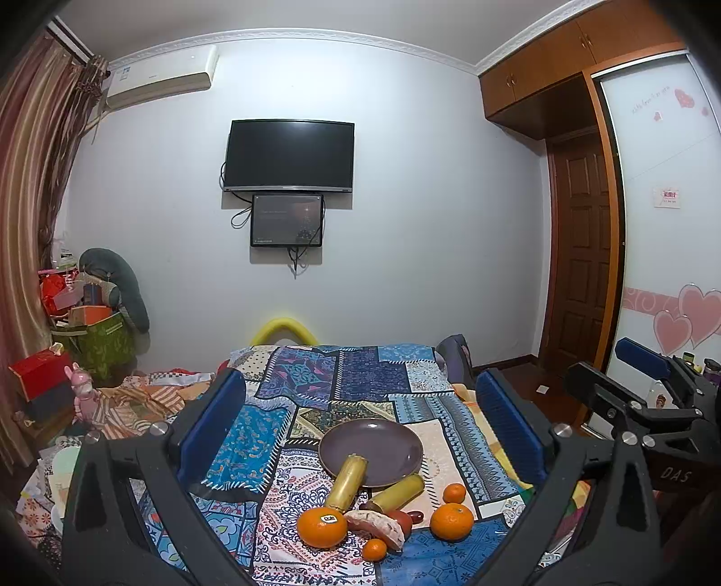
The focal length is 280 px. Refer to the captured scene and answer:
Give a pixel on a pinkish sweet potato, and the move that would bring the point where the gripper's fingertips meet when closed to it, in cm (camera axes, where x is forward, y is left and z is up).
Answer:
(376, 525), offset (11.6, -1.9, -25.0)

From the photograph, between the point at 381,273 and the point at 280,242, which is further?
the point at 381,273

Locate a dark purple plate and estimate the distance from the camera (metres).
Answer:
[383,446], 0.482 metres

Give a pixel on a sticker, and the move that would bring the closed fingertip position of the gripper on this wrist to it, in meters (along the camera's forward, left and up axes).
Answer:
(328, 519), offset (0.127, 0.041, -0.251)

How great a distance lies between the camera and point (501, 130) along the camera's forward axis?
5.732ft

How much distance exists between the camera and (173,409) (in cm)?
70.3

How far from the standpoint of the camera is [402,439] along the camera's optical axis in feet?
1.623

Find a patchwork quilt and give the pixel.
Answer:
[315, 373]

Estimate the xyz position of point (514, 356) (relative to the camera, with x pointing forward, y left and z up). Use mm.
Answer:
(2102, -1329, -569)

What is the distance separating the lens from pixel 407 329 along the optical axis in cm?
176.5

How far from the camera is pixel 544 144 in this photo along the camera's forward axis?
180.1cm

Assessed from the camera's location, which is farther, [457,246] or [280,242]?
[457,246]

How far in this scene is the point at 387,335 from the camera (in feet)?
5.694

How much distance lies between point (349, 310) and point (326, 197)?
67.4cm

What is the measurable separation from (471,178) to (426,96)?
0.674 m

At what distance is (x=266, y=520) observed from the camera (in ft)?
0.857

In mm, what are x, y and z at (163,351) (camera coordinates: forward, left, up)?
(1378, 1235, -380)

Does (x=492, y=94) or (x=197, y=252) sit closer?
(x=197, y=252)

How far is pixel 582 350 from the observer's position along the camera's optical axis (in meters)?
1.592

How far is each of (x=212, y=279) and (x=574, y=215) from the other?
2594 mm

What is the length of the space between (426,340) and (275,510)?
161.9cm
